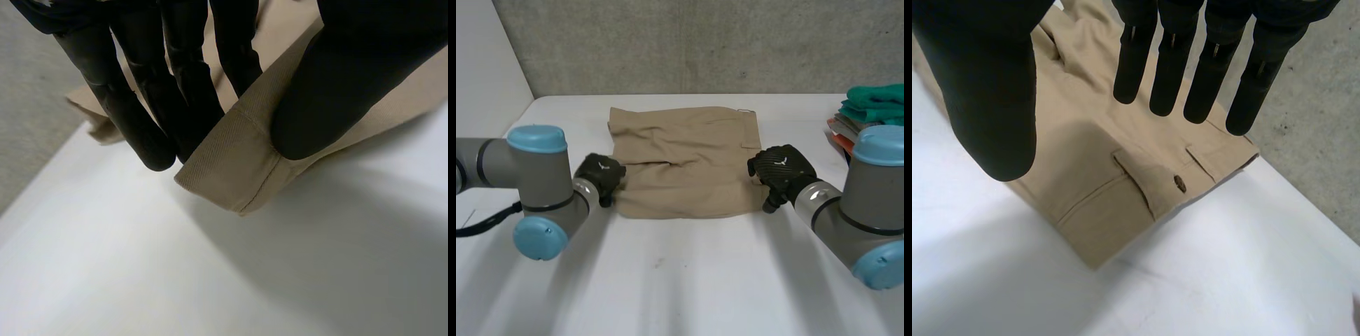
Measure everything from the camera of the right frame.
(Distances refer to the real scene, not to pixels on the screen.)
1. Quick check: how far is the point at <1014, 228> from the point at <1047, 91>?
around 15.5 cm
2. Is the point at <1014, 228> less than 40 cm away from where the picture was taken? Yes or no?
yes
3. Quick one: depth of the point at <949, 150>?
around 18.1 cm
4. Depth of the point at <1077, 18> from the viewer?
around 37.4 cm
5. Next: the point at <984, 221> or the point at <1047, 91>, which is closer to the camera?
the point at <984, 221>
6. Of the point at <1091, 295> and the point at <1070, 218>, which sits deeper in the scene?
the point at <1070, 218>
